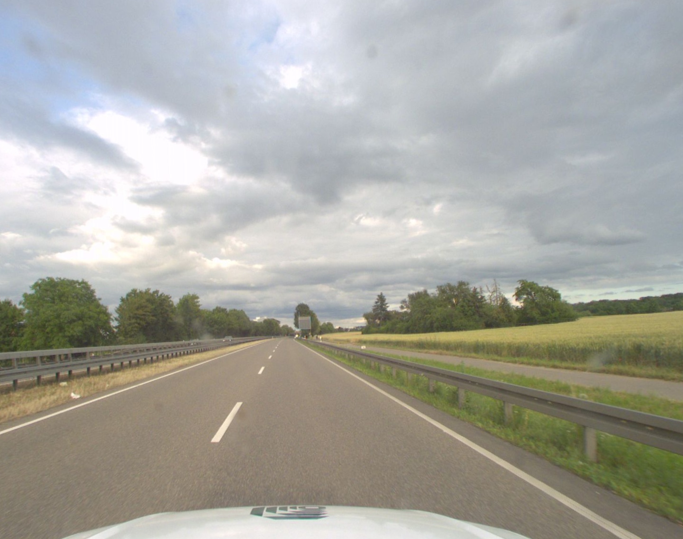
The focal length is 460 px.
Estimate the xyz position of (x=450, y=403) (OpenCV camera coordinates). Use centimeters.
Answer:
(221, 280, 974)

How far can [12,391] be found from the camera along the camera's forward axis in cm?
1240

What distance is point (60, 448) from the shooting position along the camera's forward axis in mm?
5644

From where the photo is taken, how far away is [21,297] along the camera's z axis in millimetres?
53545

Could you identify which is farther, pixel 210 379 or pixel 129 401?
pixel 210 379

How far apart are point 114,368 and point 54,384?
737 centimetres

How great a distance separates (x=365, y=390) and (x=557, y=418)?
6.05 m

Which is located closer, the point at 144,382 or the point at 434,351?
the point at 144,382

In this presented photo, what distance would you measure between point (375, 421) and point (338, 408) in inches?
64.0

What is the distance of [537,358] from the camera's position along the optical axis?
22.6 meters

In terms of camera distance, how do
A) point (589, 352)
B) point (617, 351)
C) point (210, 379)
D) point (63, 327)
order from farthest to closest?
point (63, 327) > point (589, 352) > point (617, 351) > point (210, 379)

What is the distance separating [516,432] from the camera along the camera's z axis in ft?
22.9

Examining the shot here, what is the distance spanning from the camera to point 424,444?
622 centimetres

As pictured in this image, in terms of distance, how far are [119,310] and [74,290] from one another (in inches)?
256

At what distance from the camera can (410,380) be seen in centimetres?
1318

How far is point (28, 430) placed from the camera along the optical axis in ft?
22.4

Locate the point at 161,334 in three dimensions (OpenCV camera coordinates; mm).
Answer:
(-30093, 10630, 72508)

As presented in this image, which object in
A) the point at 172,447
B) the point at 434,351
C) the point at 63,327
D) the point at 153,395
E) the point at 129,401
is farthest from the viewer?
the point at 63,327

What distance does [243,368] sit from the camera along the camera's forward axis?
21055mm

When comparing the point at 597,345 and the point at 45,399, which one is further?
the point at 597,345

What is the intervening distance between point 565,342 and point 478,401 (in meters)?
14.0

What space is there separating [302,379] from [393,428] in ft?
28.1

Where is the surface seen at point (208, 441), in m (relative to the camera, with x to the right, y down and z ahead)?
(-1.96, 2.47, 6.29)
